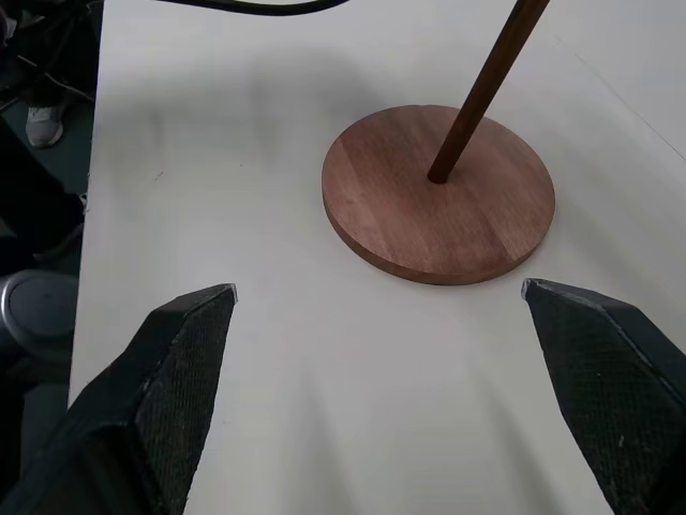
In this image, the depth of point (x=340, y=168) is roughly 26.2 cm.
Point (x=602, y=129) sits 29.9 cm from the camera.
Of the pair point (x=431, y=322) and point (x=610, y=175), the one farther out is point (x=610, y=175).
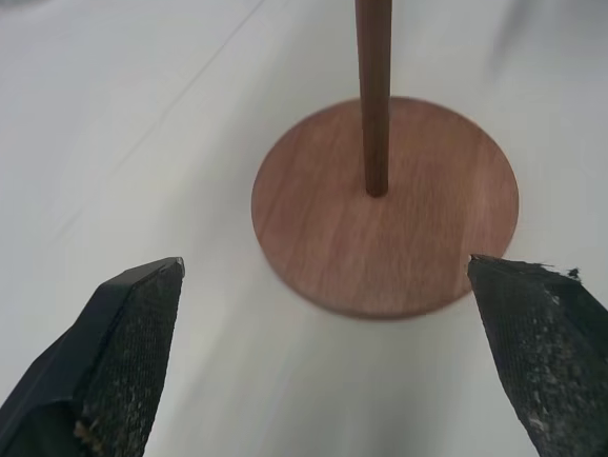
In this image, the depth of point (x=153, y=305) is roughly 8.1 cm.
Point (x=112, y=396) sits 6.3 cm from the camera.
Of the pair point (x=206, y=114) and point (x=335, y=227), the one farther out is point (x=206, y=114).
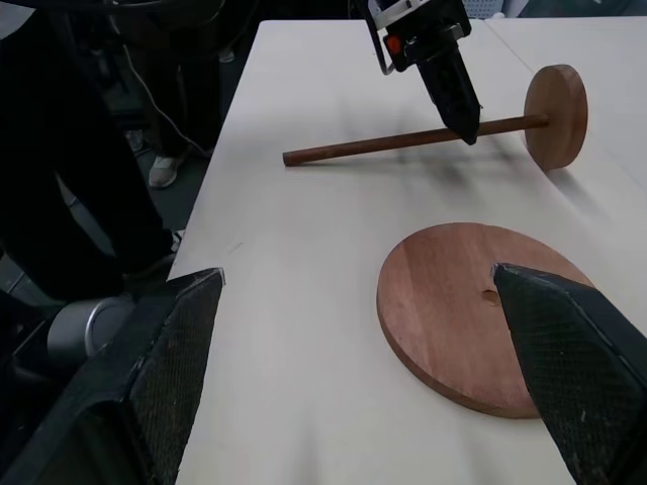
In this image, the depth of point (x=380, y=292) is roughly 25.2 cm.
Point (x=476, y=105) sits 29.8 cm from the camera.
Of the pair point (x=17, y=360) and point (x=167, y=168), the one farther out is point (x=167, y=168).
